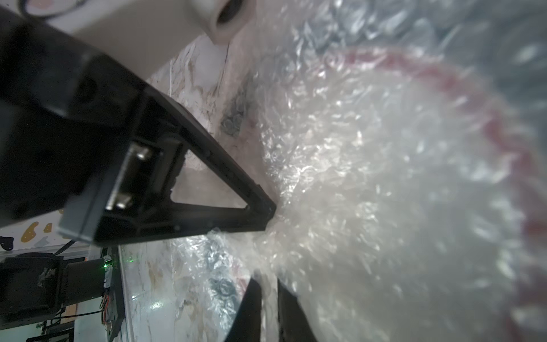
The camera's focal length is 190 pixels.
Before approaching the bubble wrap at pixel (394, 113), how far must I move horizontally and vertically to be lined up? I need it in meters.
Right by 0.051 m; up by 0.072 m.
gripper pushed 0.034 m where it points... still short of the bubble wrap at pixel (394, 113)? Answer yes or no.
No.
